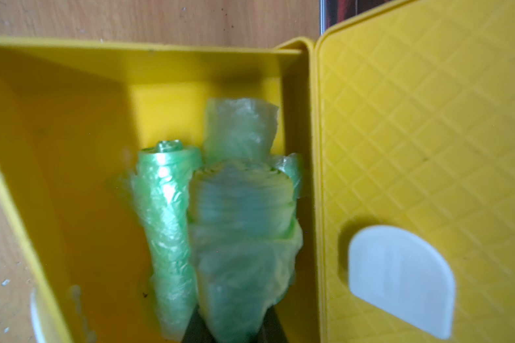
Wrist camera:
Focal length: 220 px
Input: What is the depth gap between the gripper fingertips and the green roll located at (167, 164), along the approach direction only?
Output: Close to 3.4 cm.
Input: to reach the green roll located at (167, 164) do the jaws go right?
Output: No.
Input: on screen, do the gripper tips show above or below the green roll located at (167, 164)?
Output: The gripper tips appear below the green roll located at (167, 164) in the picture.
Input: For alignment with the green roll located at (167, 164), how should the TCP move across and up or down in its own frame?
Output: Move 2.9 cm left and 4.4 cm up.
